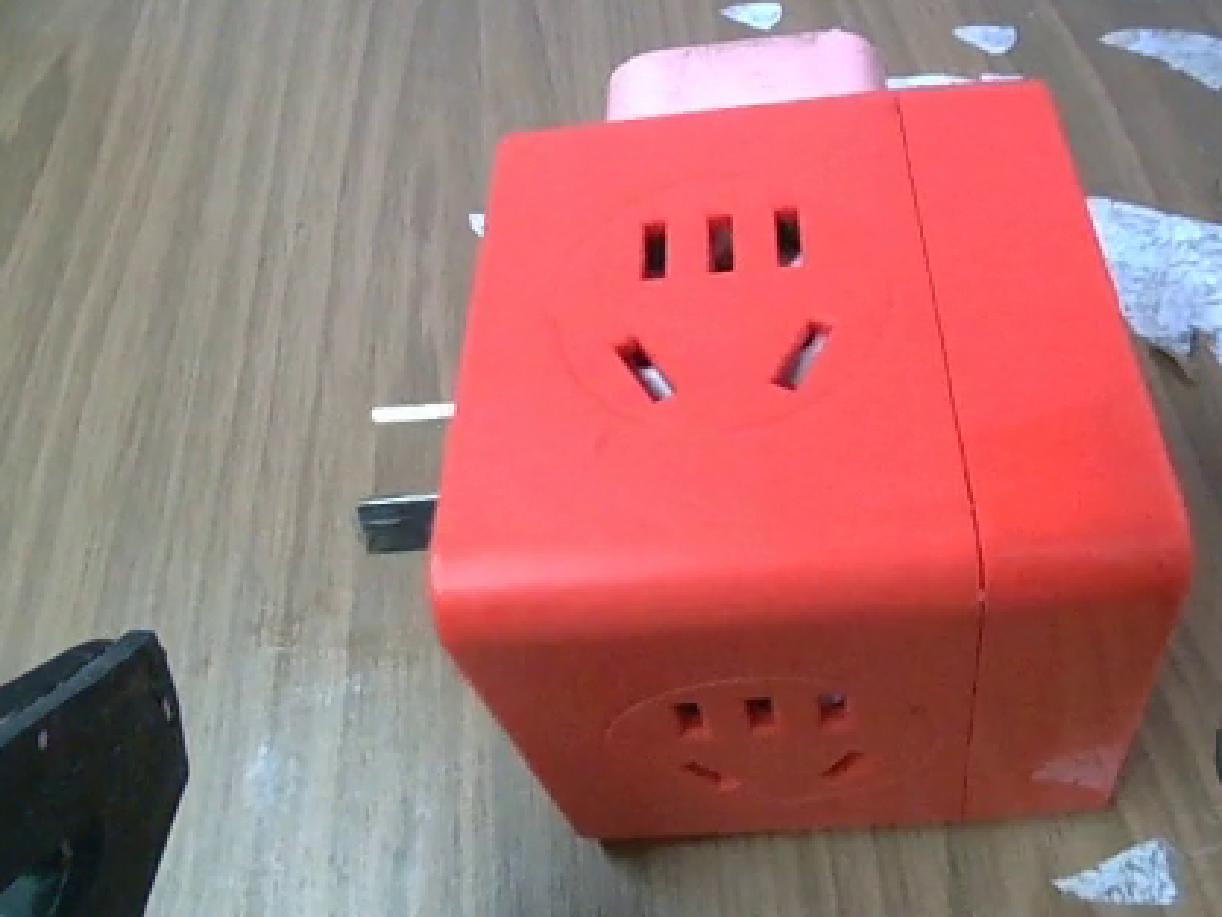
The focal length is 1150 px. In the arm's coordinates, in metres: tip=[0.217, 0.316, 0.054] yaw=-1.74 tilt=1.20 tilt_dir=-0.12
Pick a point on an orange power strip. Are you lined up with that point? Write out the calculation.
Orange power strip: at (816, 540)
Going straight down, the gripper lands at: (705, 706)
Offset right in the image ≈ 0.011 m
Offset up in the image ≈ 0.006 m
Image right, in the arm's axes = (cos(yaw), sin(yaw)) = (cos(-1.74), sin(-1.74)) = (-0.168, -0.986)
Image up, in the arm's axes = (-sin(yaw), cos(yaw)) = (0.986, -0.168)
Move = offset right × image right + offset up × image up = 0.011 × (-0.168, -0.986) + 0.006 × (0.986, -0.168) = (0.004, -0.012) m
Goal = tip + move = (0.217, 0.316) + (0.004, -0.012) = (0.221, 0.304) m
Distance to move = √(0.004² + (-0.012)²) = 0.013 m
Lined up (within 0.02 m)? 0.013 < 0.02, so yes
